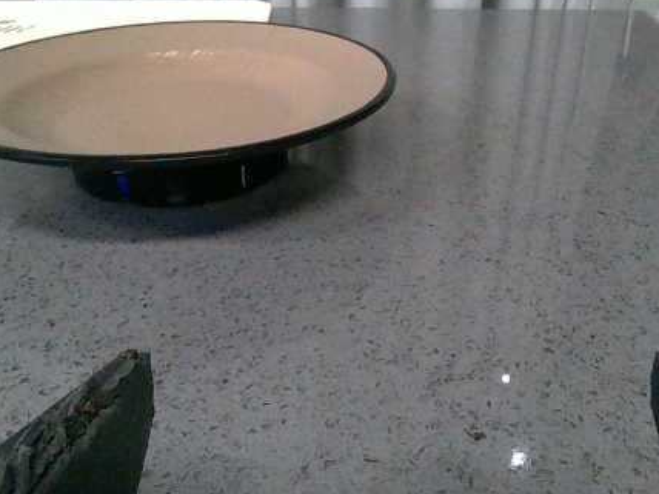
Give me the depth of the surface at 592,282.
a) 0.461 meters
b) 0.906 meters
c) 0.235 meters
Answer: c)
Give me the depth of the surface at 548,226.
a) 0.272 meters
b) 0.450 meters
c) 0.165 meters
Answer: a)
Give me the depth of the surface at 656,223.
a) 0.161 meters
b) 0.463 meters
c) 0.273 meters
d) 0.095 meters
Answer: c)
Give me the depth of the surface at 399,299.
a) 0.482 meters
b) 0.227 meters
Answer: b)
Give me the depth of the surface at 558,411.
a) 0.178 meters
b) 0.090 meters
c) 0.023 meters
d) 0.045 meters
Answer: a)
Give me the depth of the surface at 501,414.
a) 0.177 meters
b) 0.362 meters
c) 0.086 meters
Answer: a)
